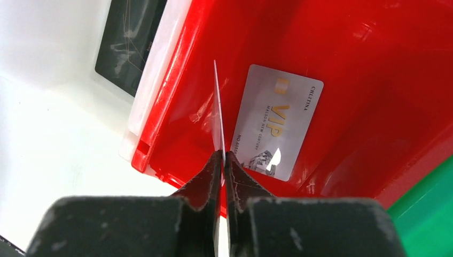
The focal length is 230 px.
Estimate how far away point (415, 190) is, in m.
0.166
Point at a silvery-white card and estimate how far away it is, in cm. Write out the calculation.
Location: (282, 93)
Endpoints: (260, 172), (287, 73)
Size in the image = sqrt((287 - 260)^2 + (172 - 73)^2) = 103 px
Physical size: about 8.4 cm
Distance = focal length * physical size / size in the image = 230 * 8.4 / 103 = 18.8 cm
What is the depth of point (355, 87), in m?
0.155
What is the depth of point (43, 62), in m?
0.237
